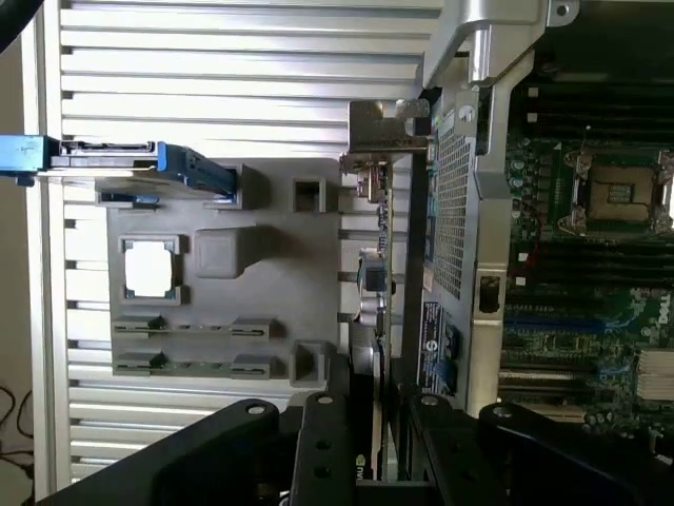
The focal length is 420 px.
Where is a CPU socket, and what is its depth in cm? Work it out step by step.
Location: (621, 194)
Endpoints: (614, 238), (617, 151)
Size in pixels = √((617 − 614)² + (238 − 151)²) = 87 px
Real size ≈ 7.5 cm
Depth = focal length × real size / size in pixels = 420 × 7.5 / 87 = 36.2 cm
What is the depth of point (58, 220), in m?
0.397
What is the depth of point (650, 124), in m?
0.347
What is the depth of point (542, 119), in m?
0.346
